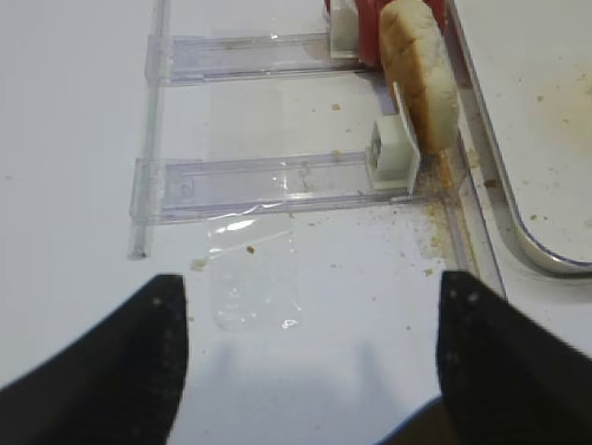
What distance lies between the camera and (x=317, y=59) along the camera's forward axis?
37.5cm

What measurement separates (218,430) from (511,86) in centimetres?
26.2

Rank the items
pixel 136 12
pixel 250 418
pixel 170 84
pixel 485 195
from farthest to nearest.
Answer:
1. pixel 136 12
2. pixel 170 84
3. pixel 485 195
4. pixel 250 418

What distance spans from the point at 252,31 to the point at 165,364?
32.2cm

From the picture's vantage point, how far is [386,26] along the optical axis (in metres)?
0.301

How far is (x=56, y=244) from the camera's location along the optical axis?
12.25 inches

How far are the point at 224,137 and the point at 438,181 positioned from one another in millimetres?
128

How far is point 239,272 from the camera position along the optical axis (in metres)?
0.302

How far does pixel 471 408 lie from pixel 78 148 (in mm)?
297

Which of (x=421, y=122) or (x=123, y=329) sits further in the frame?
(x=421, y=122)

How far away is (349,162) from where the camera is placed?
1.095 feet

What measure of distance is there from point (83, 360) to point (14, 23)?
1.264ft

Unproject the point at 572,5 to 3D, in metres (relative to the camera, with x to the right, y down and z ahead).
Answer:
(0.193, -0.152, 0.393)

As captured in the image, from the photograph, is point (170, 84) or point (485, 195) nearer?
point (485, 195)

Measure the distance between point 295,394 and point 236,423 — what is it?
0.029 m

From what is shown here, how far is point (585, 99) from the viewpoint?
35.0 centimetres

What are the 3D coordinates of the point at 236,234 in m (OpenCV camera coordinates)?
(-0.032, 0.006, 0.312)

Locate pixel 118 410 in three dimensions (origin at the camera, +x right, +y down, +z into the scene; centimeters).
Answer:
(-2.5, 2.6, 8.5)

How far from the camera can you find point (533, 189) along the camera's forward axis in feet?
1.050

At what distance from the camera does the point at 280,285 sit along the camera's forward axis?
297 millimetres

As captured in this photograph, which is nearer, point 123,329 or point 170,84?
point 123,329

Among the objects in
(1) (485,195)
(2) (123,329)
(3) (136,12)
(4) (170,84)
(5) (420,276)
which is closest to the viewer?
(2) (123,329)

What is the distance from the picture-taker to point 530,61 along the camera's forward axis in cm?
36.7
